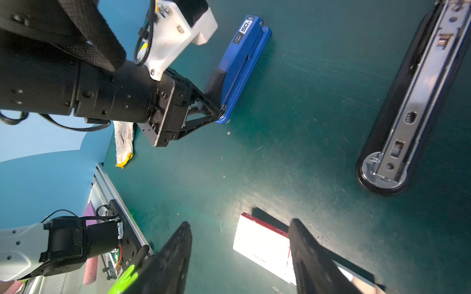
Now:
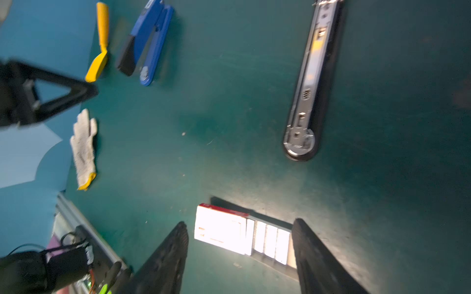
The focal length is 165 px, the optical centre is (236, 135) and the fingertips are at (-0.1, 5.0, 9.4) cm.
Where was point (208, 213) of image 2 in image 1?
[251, 226]
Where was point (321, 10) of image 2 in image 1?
[448, 11]
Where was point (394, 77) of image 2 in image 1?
out of view
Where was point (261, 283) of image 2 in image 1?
out of view
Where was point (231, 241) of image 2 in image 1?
[275, 263]
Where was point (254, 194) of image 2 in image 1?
[309, 218]
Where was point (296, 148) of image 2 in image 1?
[378, 178]
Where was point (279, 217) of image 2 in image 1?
[339, 253]
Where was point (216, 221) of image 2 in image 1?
[261, 237]
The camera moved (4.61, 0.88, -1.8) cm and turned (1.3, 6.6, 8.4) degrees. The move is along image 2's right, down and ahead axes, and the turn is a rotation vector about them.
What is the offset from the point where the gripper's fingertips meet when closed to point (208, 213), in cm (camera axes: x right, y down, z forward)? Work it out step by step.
Match in image 1: (251, 226)
Lens distortion: small
With the camera's turn undone = (251, 226) rotated by (-1.3, -6.6, -8.4) degrees = (246, 228)
Shift in x = 246 - 208 = 38 px
Pixels from centre = 246 - 236 = 10 px
Depth = (focal length * move right - pixels from centre * move ahead) / shift = (165 * 4.61 - 10 * (-1.8)) / 38 = (760.65 - (-18)) / 38 = 778.65 / 38 = 20.5 cm
Right of the camera ~ -3.6 cm
Down from the camera ~ 9.2 cm
Offset = (right, down, depth) - fingertips = (-3.6, 9.2, 20.5) - (-0.1, 5.0, 9.4) = (-3.5, 4.2, 11.1) cm
Between the fingers? no
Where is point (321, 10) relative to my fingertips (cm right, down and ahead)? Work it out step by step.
Match in image 1: (448, 11)
Lens distortion: small
With the camera's turn undone = (448, 11) rotated by (-1.3, -6.6, -8.4) degrees = (385, 7)
Shift in x = 385 - 321 = 64 px
Pixels from centre = 385 - 236 = 149 px
Depth = (focal length * move right - pixels from centre * move ahead) / shift = (165 * 4.61 - 149 * (-1.8)) / 64 = (760.65 - (-268.2)) / 64 = 1028.85 / 64 = 16.1 cm
Right of the camera ~ 8.3 cm
Down from the camera ~ -11.4 cm
Offset = (right, down, depth) - fingertips = (8.3, -11.4, 16.1) - (-0.1, 5.0, 9.4) = (8.4, -16.4, 6.7) cm
Between the fingers? no
